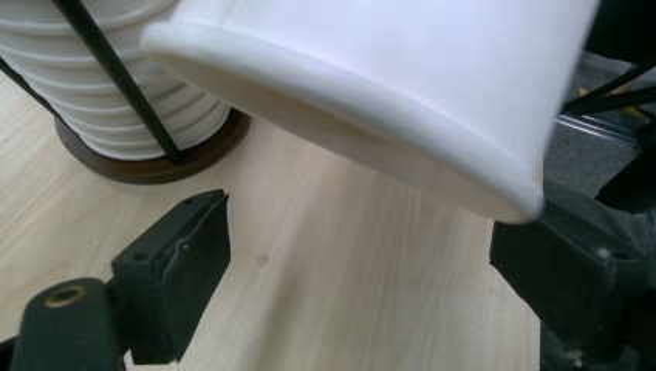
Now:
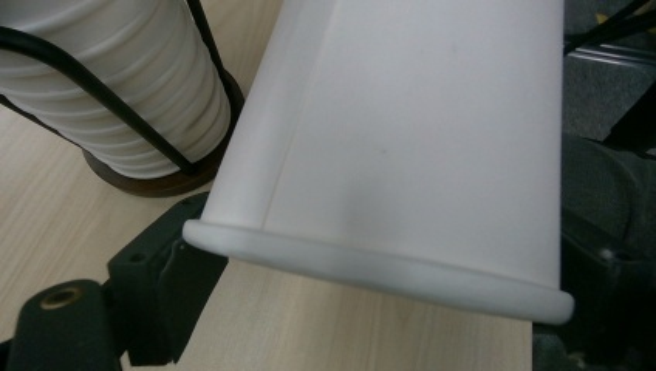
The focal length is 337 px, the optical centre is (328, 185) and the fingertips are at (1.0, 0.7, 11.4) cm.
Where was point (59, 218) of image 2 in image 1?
[8, 191]
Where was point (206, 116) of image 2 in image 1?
[201, 102]
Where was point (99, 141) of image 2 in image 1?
[73, 101]
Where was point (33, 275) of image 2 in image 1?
out of view
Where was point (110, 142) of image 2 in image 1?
[87, 105]
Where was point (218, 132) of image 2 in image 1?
[212, 124]
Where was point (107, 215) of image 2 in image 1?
[68, 196]
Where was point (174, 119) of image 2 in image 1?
[168, 93]
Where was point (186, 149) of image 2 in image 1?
[176, 132]
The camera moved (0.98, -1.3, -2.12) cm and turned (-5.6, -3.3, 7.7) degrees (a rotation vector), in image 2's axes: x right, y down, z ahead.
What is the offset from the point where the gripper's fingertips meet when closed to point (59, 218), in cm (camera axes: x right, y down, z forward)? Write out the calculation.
In image 1: (8, 191)
Lens distortion: small
Corrected for the turn = (8, 191) rotated by (5.6, 3.3, -7.7) degrees = (45, 198)
Parallax in y = 198 − 218 = -20 px
Pixels from centre = 198 − 185 = 13 px
Depth = (focal length × move down − pixels from centre × move ahead) / parallax = (337 × (-1.3) − 13 × (-2.12)) / (-20) = (-438.1 − (-27.56)) / (-20) = -410.54 / (-20) = 20.5 cm
Right of the camera ≈ -16.6 cm
Down from the camera ≈ 2.0 cm
Offset = (right, down, depth) − fingertips = (-16.6, 2.0, 20.5) − (1.0, 0.7, 11.4) = (-17.6, 1.3, 9.1) cm
Between the fingers? no
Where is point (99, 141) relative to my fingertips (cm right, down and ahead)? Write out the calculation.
In image 1: (73, 101)
Lens distortion: small
Corrected for the turn = (73, 101) rotated by (5.6, 3.3, -7.7) degrees = (86, 103)
Parallax in y = 103 − 141 = -38 px
Pixels from centre = 103 − 185 = -82 px
Depth = (focal length × move down − pixels from centre × move ahead) / parallax = (337 × (-1.3) − (-82) × (-2.12)) / (-38) = (-438.1 − 173.84) / (-38) = -611.94 / (-38) = 16.1 cm
Right of the camera = (x − centre x) × depth / focal length = (99 − 328) × 16.1 / 337 = -10.9 cm
Down from the camera = (y − centre y) × depth / focal length = (141 − 185) × 16.1 / 337 = -2.1 cm
Offset = (right, down, depth) − fingertips = (-10.9, -2.1, 16.1) − (1.0, 0.7, 11.4) = (-11.9, -2.8, 4.7) cm
Between the fingers? no
